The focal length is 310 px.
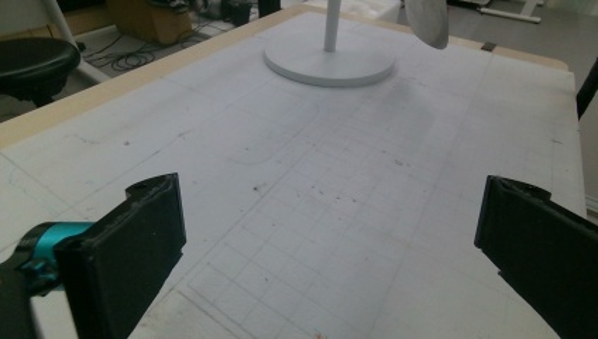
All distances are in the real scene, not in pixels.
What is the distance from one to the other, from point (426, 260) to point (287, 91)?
27.6 cm

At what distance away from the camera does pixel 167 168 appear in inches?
11.70

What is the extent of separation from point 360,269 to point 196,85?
327 millimetres

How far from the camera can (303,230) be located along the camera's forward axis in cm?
25.0

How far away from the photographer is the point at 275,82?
43.0 centimetres

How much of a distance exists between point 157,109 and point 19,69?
32.52 inches

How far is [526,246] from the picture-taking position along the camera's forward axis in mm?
62

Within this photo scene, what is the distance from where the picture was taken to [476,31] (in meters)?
2.578

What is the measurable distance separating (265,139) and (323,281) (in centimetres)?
17.3

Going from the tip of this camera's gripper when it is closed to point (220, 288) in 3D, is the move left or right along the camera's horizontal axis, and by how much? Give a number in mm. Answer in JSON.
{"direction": "left", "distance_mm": 64}

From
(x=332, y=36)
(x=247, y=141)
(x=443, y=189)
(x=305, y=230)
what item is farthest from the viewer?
(x=332, y=36)

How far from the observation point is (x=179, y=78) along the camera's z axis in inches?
17.05

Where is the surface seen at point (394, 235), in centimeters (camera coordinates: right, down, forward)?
(7.8, 5.3, 25.0)

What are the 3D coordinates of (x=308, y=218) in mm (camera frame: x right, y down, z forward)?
(8, 41, 259)

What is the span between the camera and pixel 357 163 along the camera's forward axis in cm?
31.2

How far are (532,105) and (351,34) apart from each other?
30.5 centimetres

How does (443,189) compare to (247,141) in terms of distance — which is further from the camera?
(247,141)

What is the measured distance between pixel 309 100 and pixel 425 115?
14.7 centimetres

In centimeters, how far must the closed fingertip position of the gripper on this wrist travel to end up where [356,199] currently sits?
16.9

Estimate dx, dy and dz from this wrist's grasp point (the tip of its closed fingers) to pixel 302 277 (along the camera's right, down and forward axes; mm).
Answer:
(-7, 70, 107)

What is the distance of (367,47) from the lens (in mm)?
509

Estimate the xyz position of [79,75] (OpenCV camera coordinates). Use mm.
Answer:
(-1211, -518, 1675)

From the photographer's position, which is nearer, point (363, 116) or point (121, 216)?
point (121, 216)

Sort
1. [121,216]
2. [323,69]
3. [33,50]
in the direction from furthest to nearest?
[33,50]
[323,69]
[121,216]

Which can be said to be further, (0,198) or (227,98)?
(227,98)

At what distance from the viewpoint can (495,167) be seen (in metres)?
0.317

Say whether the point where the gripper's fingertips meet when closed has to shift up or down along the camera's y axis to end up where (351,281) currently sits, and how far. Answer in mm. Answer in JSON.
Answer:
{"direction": "down", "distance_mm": 73}
